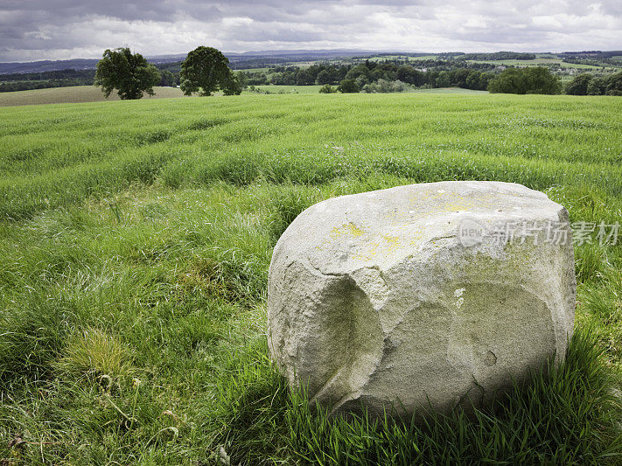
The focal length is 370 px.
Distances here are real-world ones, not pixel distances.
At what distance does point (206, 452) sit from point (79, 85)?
9116 centimetres

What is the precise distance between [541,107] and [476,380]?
18.0 meters

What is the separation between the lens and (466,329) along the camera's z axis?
234cm

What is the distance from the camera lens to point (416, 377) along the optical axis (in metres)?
2.35

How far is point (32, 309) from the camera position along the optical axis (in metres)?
3.60

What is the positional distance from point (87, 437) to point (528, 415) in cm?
303

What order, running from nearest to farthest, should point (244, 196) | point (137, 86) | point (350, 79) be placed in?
1. point (244, 196)
2. point (137, 86)
3. point (350, 79)

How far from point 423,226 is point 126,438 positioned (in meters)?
2.67

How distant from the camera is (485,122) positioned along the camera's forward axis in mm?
12883

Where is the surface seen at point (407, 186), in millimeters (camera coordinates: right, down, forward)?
(913, -441, 3547)

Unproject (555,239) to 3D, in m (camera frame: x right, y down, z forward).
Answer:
(1.66, 0.05, 2.55)

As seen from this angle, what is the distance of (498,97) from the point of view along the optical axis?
21.6m

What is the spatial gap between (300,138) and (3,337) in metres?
9.26

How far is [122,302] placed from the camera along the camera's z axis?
3.93 metres

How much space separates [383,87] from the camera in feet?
209

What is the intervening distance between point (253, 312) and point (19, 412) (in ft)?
6.93

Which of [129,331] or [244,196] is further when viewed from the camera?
[244,196]

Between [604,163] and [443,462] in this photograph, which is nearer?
[443,462]

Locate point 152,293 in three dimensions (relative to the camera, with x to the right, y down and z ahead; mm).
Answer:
(-1790, 681, 4156)

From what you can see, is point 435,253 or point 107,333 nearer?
point 435,253

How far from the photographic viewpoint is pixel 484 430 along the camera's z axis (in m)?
2.31

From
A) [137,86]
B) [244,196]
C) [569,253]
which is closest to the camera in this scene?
[569,253]

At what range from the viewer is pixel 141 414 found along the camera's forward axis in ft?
9.43
